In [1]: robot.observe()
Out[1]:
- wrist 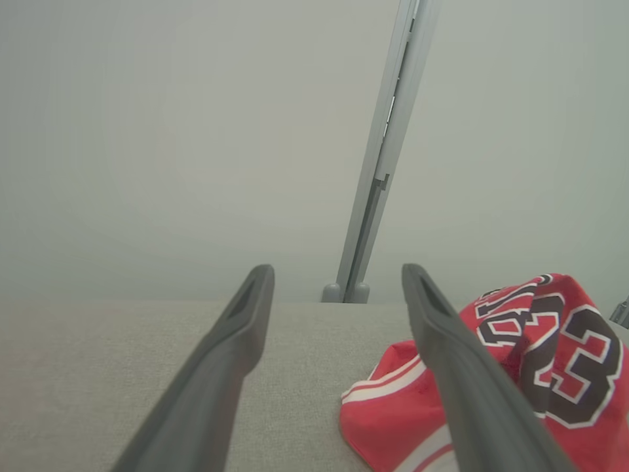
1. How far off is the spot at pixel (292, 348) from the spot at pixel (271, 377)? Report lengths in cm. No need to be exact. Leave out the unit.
5
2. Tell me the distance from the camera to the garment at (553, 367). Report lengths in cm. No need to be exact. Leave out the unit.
19
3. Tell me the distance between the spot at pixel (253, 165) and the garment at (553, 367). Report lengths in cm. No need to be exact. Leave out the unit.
52
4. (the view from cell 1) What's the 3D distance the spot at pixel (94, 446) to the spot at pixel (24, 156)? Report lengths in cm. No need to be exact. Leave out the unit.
50
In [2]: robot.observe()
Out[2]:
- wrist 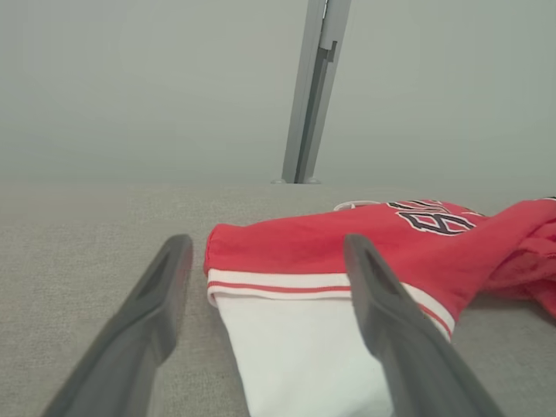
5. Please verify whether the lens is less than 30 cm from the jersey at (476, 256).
Yes.
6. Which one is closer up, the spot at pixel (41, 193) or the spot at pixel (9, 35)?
spot at pixel (41, 193)
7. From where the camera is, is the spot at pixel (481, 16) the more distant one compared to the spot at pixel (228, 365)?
Yes.
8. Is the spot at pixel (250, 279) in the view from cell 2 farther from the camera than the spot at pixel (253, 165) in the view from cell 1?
No.
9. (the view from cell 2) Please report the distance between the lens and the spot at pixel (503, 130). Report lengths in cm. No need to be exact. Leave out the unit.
81
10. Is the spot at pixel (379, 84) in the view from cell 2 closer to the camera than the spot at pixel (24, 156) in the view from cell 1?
No.
